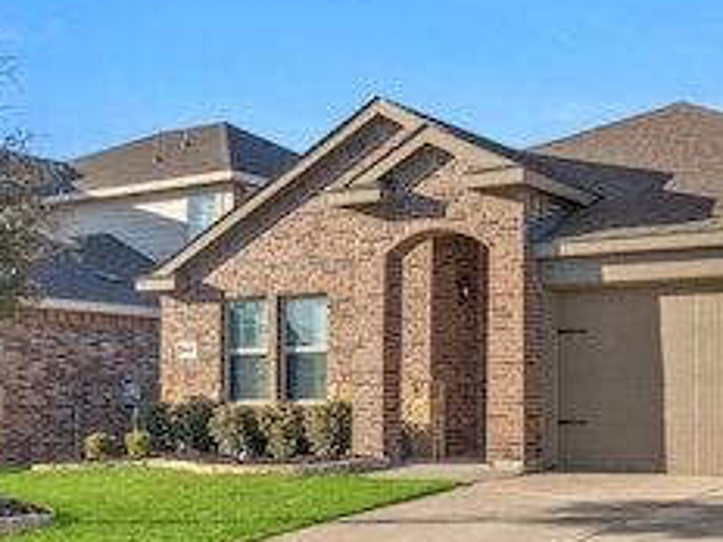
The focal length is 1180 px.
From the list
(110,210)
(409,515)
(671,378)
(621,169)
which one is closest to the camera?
(409,515)

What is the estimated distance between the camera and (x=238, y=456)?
58.7 feet

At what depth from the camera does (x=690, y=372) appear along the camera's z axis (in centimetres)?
1472

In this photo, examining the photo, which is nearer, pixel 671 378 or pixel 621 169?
pixel 671 378

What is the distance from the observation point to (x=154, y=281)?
66.1 feet

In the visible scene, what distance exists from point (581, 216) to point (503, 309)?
1.90 meters

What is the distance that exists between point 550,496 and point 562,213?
4911 millimetres

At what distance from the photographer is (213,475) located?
1635 centimetres

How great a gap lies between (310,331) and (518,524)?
8.04m

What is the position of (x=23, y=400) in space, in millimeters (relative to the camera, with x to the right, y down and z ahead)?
(-6137, 2407, 22536)

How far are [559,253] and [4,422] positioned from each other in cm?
1169

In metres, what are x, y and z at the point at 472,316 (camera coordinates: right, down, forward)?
(1.73, 0.71, 18.14)

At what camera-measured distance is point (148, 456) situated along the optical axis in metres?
19.0

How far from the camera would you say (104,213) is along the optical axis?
31758mm

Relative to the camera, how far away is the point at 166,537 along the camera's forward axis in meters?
11.6

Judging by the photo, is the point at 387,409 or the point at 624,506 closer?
the point at 624,506

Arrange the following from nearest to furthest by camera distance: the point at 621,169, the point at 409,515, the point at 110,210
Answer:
the point at 409,515, the point at 621,169, the point at 110,210

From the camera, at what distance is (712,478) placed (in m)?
14.1

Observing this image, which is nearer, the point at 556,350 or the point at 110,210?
the point at 556,350

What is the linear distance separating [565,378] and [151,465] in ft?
21.1

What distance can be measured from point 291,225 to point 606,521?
909 centimetres

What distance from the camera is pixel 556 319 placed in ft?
51.8

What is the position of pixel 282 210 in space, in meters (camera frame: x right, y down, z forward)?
(-1.21, -0.94, 19.02)
